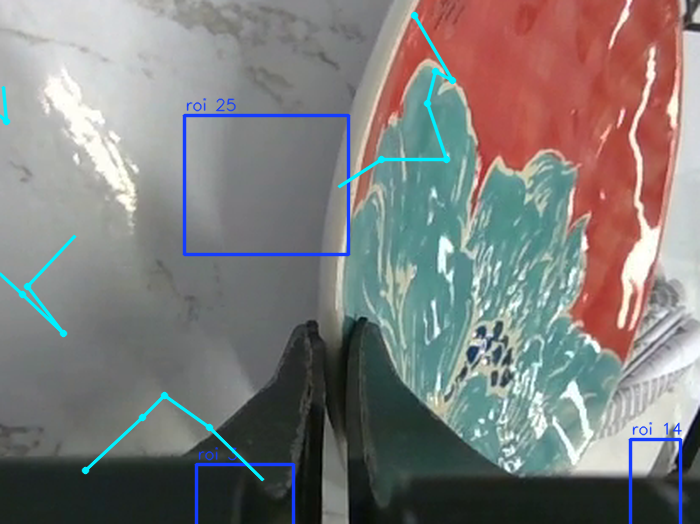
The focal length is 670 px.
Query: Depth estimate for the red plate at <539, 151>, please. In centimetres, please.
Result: 22.3
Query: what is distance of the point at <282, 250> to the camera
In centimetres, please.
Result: 16.7
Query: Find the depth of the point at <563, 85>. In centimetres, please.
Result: 22.2
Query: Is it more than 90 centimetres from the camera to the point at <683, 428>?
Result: No
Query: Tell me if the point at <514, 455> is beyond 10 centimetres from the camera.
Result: Yes
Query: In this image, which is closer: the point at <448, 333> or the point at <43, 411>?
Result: point at <43, 411>
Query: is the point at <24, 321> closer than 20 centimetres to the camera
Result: Yes
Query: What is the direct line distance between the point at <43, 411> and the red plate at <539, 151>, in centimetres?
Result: 16.9
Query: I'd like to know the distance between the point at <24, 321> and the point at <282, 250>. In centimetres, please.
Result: 6.4
